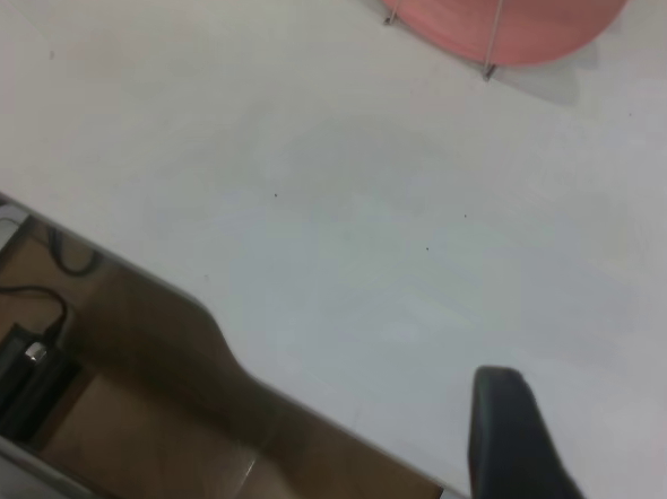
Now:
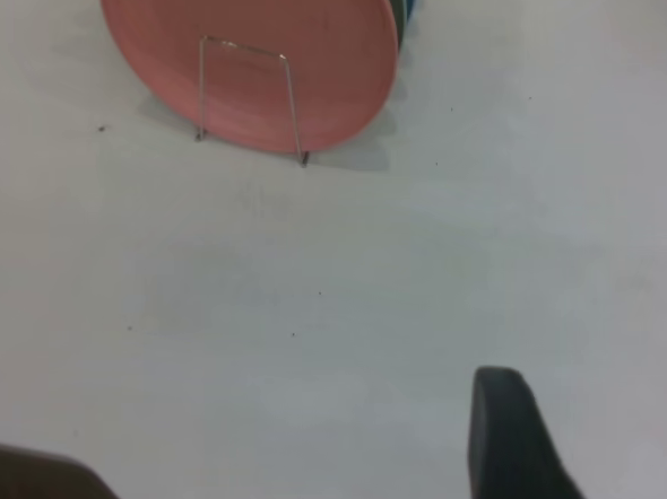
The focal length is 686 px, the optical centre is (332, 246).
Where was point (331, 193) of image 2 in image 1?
[507, 115]
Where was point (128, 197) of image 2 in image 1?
[304, 65]
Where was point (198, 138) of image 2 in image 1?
[387, 21]
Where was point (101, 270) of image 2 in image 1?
[262, 130]
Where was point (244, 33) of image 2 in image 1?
out of view
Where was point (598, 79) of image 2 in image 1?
out of view
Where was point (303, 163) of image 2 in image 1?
[487, 75]
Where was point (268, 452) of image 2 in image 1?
[372, 349]
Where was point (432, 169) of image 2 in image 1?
[623, 119]
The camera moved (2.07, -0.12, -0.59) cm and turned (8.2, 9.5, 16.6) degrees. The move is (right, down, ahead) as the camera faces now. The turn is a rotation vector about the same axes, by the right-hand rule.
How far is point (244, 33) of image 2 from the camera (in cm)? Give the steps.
In image 1: out of view, so can't triangulate
Estimated depth ≈ 46.3 cm
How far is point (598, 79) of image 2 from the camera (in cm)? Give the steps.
In image 1: out of view, so can't triangulate
Estimated depth ≈ 59.3 cm
